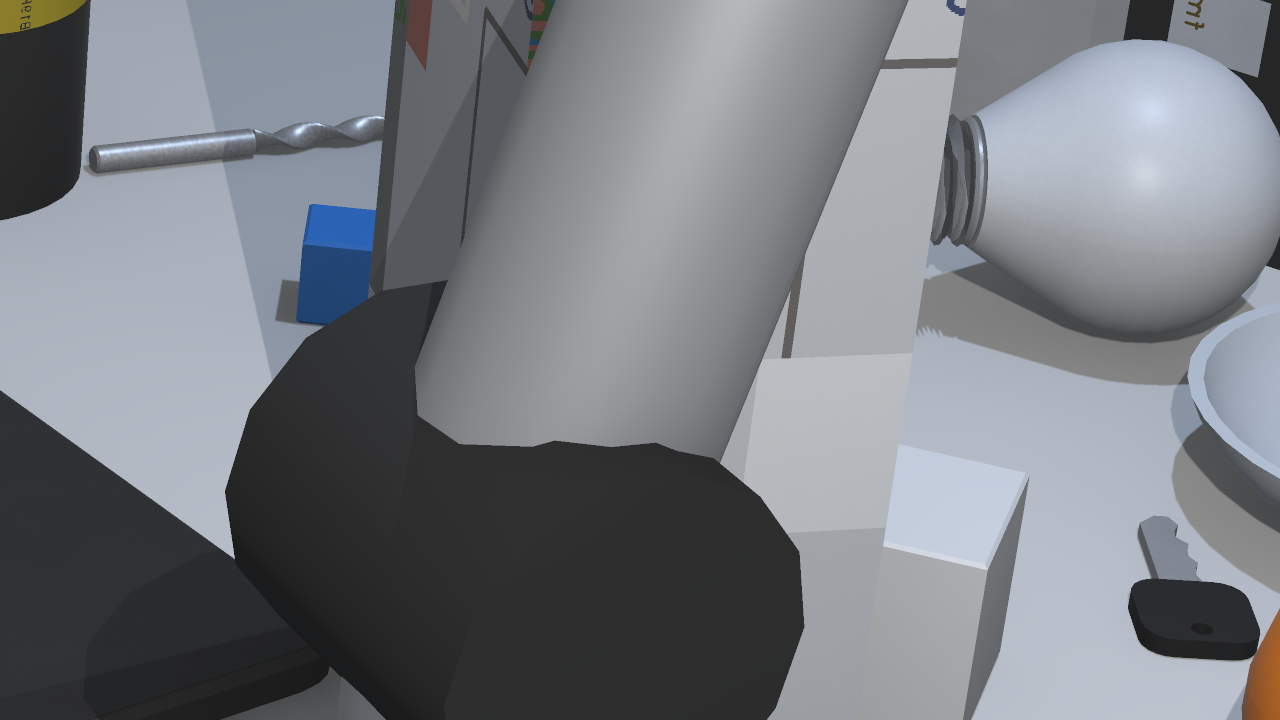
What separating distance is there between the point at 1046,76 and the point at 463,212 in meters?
0.24

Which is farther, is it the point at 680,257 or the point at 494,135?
the point at 494,135

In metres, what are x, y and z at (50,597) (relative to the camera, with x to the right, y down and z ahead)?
(-0.097, 0.039, 0.745)

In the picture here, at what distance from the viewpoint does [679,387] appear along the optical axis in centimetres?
57.4

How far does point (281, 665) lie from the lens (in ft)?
2.42

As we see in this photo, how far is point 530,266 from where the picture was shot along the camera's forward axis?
1.874ft

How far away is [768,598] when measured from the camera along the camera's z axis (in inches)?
23.10

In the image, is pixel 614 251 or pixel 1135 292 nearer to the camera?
pixel 614 251

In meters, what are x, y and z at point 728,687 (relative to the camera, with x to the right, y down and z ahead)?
(0.012, 0.043, 0.590)

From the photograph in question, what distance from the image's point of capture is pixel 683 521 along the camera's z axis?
1.878ft

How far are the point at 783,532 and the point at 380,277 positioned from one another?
0.494 feet

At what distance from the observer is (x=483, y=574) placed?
56.3cm

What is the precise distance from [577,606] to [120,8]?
0.45m

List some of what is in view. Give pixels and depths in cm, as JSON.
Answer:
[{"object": "key", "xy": [1187, 603], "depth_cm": 79.6}, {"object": "bulb", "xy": [1119, 187], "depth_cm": 86.3}]

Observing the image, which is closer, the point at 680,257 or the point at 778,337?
the point at 680,257

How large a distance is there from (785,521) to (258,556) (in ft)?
0.36

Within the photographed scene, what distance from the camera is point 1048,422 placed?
860 mm

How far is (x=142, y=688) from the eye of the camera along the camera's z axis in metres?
0.72
